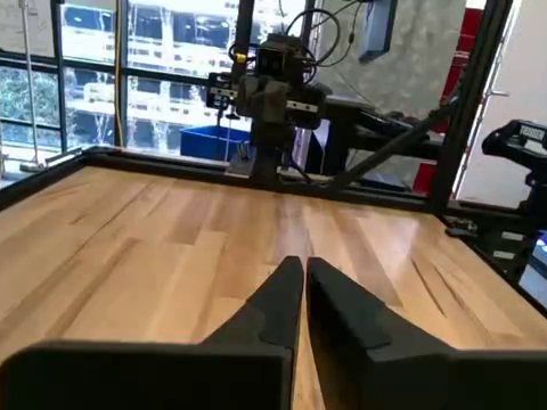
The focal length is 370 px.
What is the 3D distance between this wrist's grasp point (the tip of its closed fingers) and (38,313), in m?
0.299

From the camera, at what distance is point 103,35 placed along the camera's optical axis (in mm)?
3007

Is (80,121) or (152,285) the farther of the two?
(80,121)

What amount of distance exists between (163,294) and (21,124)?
347.0 centimetres

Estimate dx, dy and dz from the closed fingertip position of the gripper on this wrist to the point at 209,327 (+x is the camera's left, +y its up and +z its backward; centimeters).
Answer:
(6.9, -9.4, -23.2)

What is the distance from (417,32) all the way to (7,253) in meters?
2.569

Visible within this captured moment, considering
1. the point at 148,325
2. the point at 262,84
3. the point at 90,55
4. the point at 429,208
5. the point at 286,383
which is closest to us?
the point at 286,383

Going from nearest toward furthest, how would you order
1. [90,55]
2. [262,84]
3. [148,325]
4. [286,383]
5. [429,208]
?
[286,383] → [148,325] → [262,84] → [429,208] → [90,55]

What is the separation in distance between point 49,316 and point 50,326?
0.40 inches

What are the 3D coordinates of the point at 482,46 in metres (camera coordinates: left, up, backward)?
(-0.373, 0.283, -0.659)

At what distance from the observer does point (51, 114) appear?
309.3cm

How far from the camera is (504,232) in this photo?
0.788 meters

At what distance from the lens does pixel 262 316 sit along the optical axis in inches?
2.68

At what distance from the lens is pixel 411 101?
2.488 meters

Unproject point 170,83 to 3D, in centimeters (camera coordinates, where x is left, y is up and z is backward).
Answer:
(89.9, 105.6, -320.2)

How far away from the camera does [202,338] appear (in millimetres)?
325

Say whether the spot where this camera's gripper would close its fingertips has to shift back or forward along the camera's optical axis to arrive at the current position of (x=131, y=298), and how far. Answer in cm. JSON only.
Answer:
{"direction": "forward", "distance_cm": 24.1}

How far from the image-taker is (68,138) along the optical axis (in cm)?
322.7

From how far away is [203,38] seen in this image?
3089 mm

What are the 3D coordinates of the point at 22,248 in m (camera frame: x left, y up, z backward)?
(0.273, -0.048, -0.393)

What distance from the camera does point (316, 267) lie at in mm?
95

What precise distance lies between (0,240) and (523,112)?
3.664 m

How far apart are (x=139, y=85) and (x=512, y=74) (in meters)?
3.085

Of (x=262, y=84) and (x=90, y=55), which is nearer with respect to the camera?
(x=262, y=84)

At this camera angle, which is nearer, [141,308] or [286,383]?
[286,383]

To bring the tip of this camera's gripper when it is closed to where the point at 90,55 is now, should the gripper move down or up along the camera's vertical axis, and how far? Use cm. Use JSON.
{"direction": "up", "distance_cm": 126.8}

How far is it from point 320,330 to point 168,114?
3.451 metres
